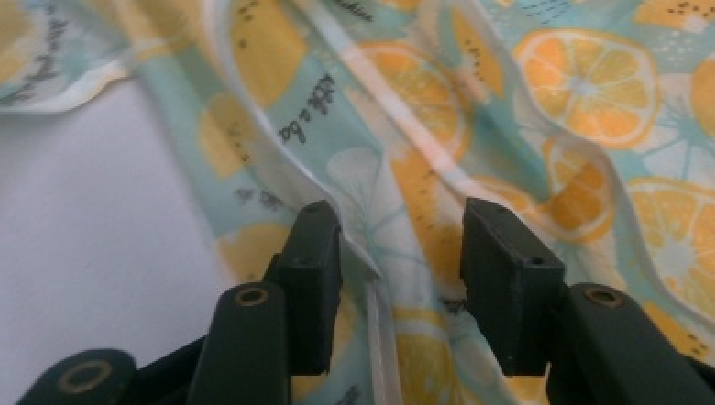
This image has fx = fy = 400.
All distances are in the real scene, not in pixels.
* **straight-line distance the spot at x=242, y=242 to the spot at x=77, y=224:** 5.8 centimetres.
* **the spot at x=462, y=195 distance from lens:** 12.0 centimetres.
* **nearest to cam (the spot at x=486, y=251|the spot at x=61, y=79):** The spot at x=486, y=251.
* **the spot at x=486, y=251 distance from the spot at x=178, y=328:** 7.1 centimetres.
